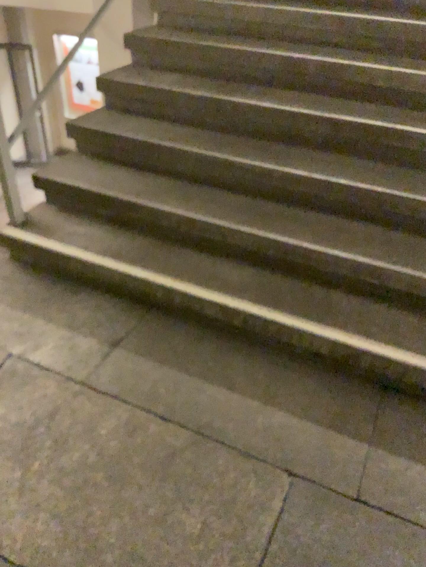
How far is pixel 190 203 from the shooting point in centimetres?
212

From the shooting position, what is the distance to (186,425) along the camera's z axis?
156cm

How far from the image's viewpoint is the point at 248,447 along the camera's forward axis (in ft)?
4.91

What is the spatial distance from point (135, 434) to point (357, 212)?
1255 millimetres

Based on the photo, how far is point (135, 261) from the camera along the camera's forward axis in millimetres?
2031

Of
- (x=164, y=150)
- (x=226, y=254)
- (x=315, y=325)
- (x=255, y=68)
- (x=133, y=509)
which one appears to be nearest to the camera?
(x=133, y=509)

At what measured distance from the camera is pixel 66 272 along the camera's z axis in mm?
2164

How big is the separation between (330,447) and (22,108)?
1857mm

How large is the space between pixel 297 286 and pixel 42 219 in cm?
125

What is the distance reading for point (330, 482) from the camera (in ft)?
4.62

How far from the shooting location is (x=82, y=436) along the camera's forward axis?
150cm

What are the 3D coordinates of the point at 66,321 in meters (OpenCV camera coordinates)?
(-0.59, 0.18, 1.94)

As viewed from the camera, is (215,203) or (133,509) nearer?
(133,509)

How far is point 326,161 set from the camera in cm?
214

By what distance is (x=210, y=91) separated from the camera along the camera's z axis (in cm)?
242

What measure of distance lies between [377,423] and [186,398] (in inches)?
25.3

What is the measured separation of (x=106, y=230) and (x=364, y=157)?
4.02ft

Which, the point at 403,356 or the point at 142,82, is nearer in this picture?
the point at 403,356

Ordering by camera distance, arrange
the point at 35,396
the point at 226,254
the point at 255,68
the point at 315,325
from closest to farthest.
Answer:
the point at 35,396
the point at 315,325
the point at 226,254
the point at 255,68

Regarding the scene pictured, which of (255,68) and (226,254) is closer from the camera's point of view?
(226,254)

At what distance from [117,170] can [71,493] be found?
5.08 feet

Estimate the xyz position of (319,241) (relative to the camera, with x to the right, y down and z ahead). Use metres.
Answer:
(0.43, -0.14, 1.92)

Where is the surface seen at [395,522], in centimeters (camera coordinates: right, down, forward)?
(51, 68, 133)
